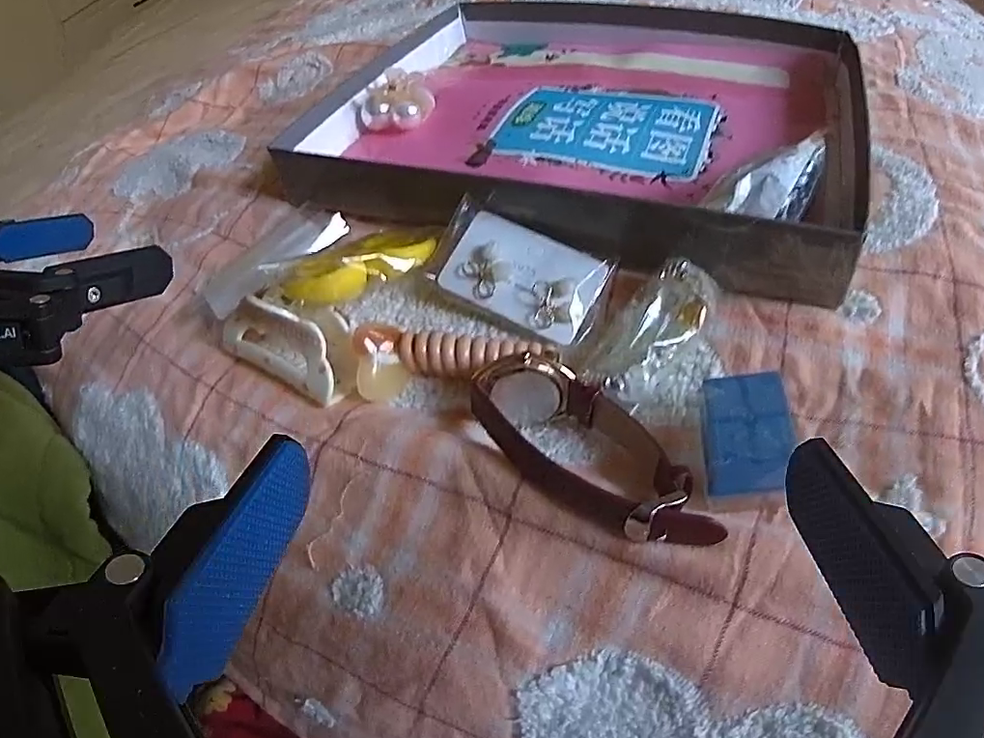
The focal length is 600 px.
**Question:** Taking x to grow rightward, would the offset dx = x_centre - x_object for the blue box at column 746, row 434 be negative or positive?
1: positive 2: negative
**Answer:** 2: negative

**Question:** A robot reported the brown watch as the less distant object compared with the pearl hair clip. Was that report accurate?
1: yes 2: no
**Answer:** 1: yes

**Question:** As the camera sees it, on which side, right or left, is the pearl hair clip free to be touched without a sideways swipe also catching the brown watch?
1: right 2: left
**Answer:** 2: left

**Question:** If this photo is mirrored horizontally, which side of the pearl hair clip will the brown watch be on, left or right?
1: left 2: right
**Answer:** 1: left

